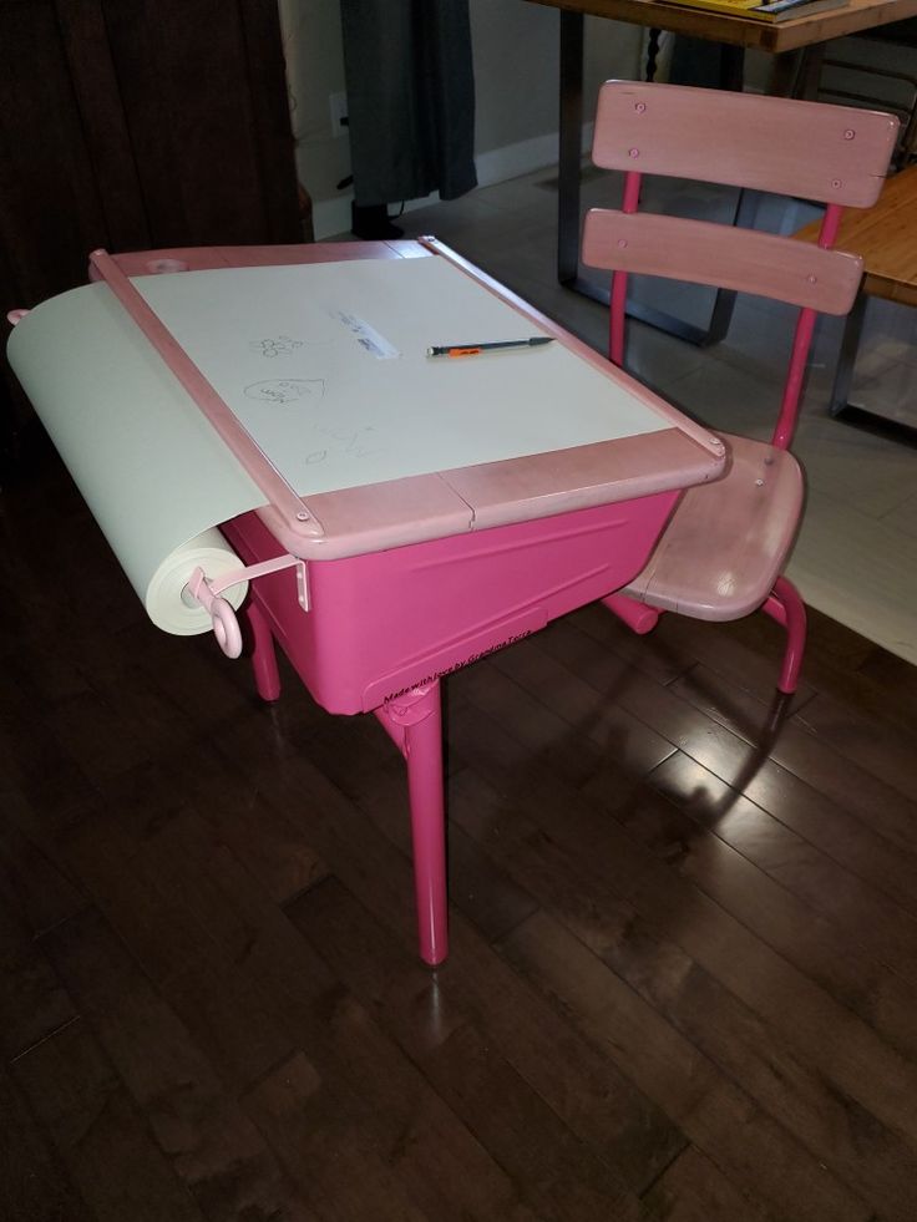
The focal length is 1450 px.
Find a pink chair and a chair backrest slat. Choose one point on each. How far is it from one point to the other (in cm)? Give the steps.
Pink chair: pixel (806, 275), depth ≈ 170.7 cm
Chair backrest slat: pixel (744, 141), depth ≈ 170.8 cm
Difference in the image plane ≈ 17.4 cm
Depth difference = 170.8 − 170.7 = 0.1 cm
Total distance = √(difference in the image plane² + depth difference²) = √(17.4² + 0.1²) = 17.4 cm
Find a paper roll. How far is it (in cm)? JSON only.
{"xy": [135, 449], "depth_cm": 128.7}
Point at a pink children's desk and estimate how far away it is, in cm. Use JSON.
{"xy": [439, 553], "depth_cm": 124.4}
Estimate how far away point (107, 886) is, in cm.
175.1
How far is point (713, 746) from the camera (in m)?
1.932
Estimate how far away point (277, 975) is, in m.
1.661
